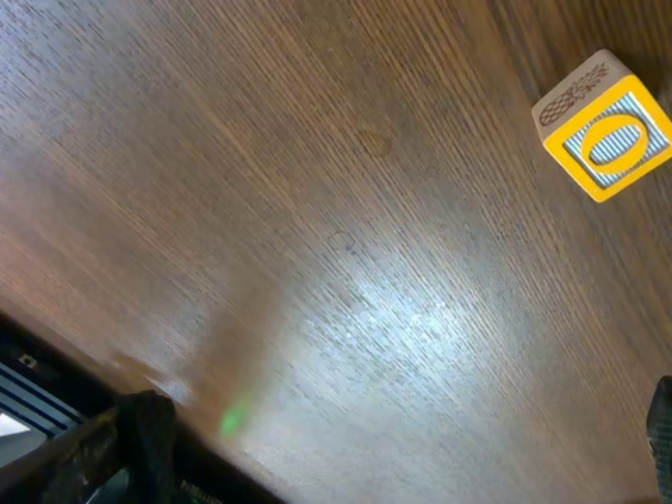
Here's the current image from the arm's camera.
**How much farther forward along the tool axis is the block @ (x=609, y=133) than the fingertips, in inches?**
approx. 2.5in

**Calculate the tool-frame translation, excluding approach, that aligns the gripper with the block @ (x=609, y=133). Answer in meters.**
0.063m right, 0.045m up

